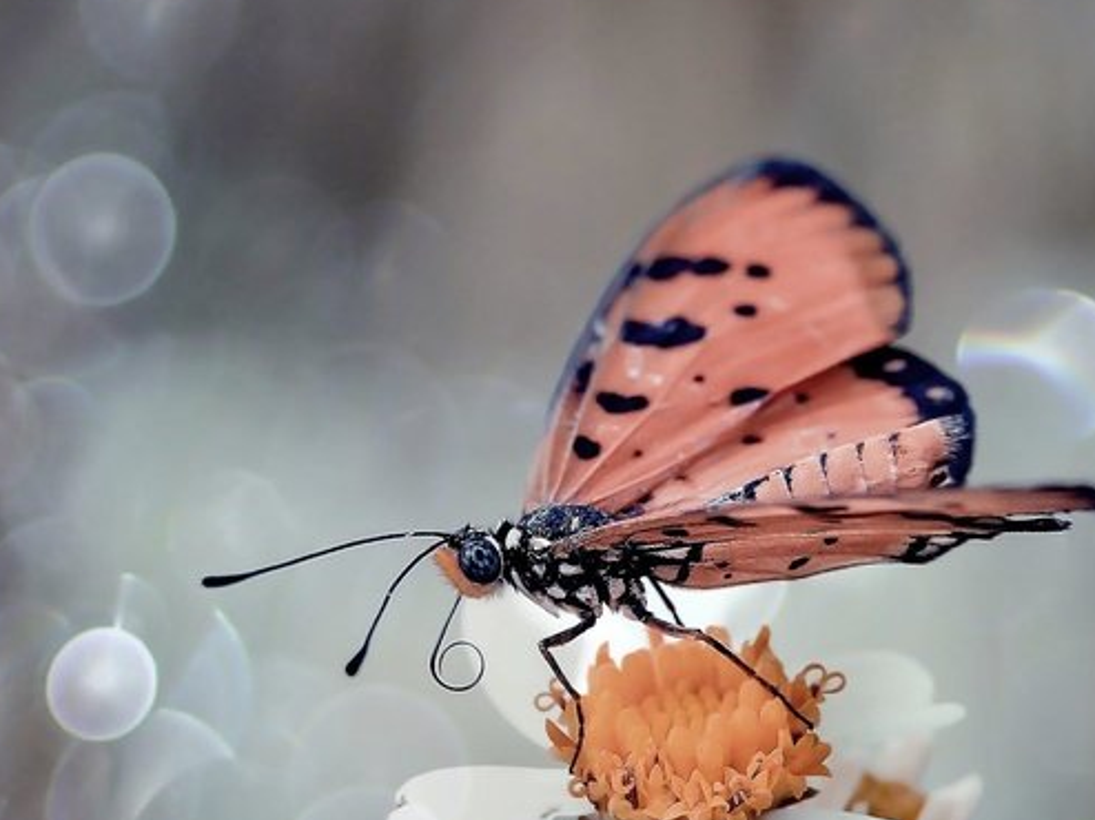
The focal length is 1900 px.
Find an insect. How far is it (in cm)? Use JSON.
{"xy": [737, 426], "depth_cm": 9.9}
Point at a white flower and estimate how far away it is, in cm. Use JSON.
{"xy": [723, 814], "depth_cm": 8.5}
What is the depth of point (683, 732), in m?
0.086
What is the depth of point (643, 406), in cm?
9.9
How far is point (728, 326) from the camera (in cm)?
9.7
